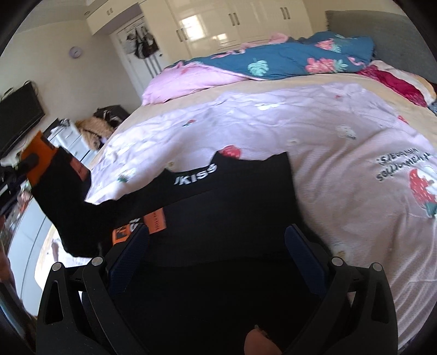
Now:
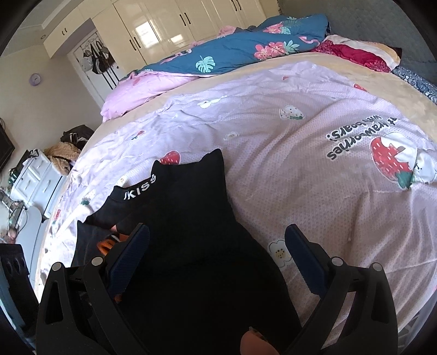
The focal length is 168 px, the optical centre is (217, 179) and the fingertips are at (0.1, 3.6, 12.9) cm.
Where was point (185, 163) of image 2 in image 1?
[248, 159]
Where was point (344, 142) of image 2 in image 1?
[389, 167]
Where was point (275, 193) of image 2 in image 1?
[336, 202]
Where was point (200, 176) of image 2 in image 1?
[266, 174]
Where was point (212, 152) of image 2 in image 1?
[280, 154]
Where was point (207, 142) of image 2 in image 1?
[270, 143]
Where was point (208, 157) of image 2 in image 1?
[276, 158]
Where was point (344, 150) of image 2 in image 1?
[389, 174]
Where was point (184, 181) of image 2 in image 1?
[247, 176]
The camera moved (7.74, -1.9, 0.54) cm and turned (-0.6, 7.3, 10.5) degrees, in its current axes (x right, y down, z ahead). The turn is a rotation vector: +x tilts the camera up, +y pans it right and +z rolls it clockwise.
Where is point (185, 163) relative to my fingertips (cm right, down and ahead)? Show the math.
In image 1: (248, 159)
Lens distortion: small
Corrected for the turn = (248, 159) rotated by (0.6, -7.3, -10.5) degrees = (222, 154)
Shift in x = 222 - 185 = 37 px
Pixels from centre = 222 - 217 = 5 px
Depth = (focal length * move right - pixels from centre * move ahead) / shift = (168 * 7.74 - 5 * 0.54) / 37 = (1300.32 - 2.7) / 37 = 1297.62 / 37 = 35.1 cm
Right of the camera = (x - centre x) * depth / focal length = (185 - 217) * 35.1 / 168 = -6.7 cm
Down from the camera = (y - centre y) * depth / focal length = (163 - 179) * 35.1 / 168 = -3.3 cm
Offset = (right, down, depth) - fingertips = (-6.7, -3.3, 35.1) - (0.1, 3.6, 12.9) = (-6.8, -6.9, 22.2) cm
Would the fingertips close on that exact spot? no
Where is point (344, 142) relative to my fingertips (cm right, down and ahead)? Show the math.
In image 1: (389, 167)
Lens distortion: too large to triangulate
Depth ≈ 23.1 cm
Right of the camera ≈ 22.6 cm
Down from the camera ≈ -6.6 cm
Offset = (right, down, depth) - fingertips = (22.6, -6.6, 23.1) - (0.1, 3.6, 12.9) = (22.5, -10.2, 10.2) cm
Would the fingertips close on that exact spot? no
